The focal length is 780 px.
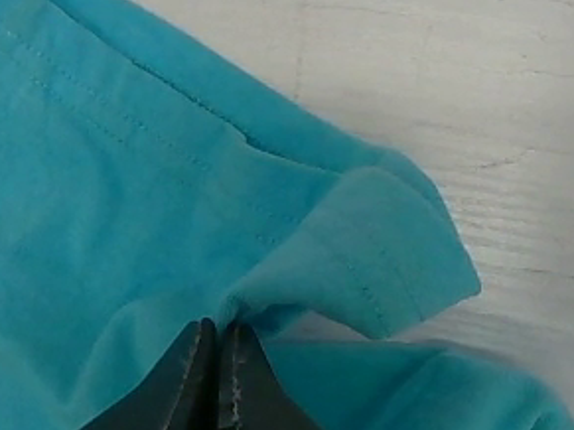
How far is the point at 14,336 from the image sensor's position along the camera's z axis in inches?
7.86

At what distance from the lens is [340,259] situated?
0.579ft

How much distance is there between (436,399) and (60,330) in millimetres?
98

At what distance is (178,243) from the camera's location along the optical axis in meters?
0.198

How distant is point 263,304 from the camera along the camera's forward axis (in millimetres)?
170

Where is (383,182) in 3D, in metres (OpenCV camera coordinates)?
(0.023, -0.007, 0.184)

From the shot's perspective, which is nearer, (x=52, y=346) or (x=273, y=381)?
(x=273, y=381)

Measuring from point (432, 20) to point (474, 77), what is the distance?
0.017 m

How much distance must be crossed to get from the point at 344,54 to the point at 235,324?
0.262 ft

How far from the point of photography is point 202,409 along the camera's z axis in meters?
0.103

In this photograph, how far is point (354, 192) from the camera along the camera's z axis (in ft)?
0.597

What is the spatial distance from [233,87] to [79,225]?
54 mm

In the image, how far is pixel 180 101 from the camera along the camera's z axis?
0.196 metres

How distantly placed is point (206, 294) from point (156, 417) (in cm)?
10.1

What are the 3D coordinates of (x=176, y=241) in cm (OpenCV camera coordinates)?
(-2.9, 0.7, 19.8)

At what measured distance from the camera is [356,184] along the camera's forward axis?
183 millimetres

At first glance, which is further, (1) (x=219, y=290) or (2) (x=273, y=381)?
(1) (x=219, y=290)

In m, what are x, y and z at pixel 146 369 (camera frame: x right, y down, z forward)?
(-0.036, 0.039, 0.194)

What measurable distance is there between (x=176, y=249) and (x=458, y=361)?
2.98 inches

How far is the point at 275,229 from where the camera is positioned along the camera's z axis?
0.195 m

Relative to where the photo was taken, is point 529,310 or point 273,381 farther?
point 529,310
